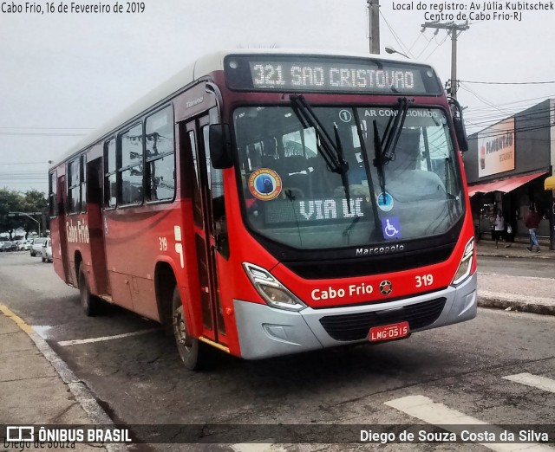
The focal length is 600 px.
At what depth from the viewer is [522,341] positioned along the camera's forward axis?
22.6ft

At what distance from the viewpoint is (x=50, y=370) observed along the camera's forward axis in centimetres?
661

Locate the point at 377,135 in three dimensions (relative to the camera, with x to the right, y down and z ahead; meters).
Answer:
(0.91, -0.83, 5.47)

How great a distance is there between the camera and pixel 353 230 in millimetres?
5184

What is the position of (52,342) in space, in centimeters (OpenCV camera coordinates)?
(-330, 171, 880)

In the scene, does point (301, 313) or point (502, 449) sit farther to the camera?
point (301, 313)

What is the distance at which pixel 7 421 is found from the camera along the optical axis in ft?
16.4

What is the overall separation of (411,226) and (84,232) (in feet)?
22.1

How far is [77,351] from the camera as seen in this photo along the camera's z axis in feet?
26.4

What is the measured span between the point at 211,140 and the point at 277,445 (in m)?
2.41

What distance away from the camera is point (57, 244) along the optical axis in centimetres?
1344

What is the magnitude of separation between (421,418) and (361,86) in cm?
298

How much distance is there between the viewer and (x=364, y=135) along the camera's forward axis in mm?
5441

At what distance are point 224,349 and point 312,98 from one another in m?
2.37

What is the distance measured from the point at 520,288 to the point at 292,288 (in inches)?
280

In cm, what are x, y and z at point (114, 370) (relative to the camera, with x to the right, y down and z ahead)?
(-188, 167, 694)

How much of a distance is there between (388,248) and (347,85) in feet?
5.10

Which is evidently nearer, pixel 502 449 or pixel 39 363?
pixel 502 449

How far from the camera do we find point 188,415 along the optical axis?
508 centimetres

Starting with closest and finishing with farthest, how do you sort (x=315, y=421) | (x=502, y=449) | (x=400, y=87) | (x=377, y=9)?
(x=502, y=449) < (x=315, y=421) < (x=400, y=87) < (x=377, y=9)

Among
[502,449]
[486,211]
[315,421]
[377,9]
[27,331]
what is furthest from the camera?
[486,211]

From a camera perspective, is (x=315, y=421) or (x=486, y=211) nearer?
(x=315, y=421)

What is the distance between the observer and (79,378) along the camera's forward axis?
6.47 metres
